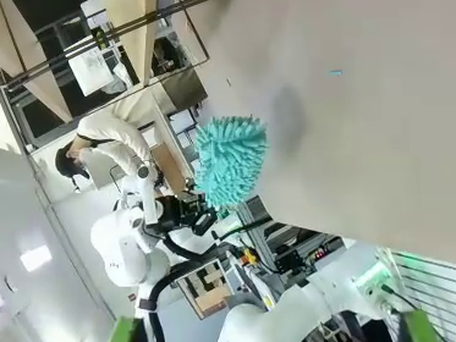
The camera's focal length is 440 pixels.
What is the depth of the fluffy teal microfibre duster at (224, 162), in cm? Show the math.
Actual size ≈ 10.7 cm
Endpoints: (199, 162), (262, 162)
Size in pixels = 262 − 199 = 63 px
Depth = focal length × actual size ÷ size in pixels = 440 × 10.7 ÷ 63 = 74.7 cm
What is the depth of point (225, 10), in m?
0.707
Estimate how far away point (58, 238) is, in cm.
509.7
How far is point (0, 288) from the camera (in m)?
3.149
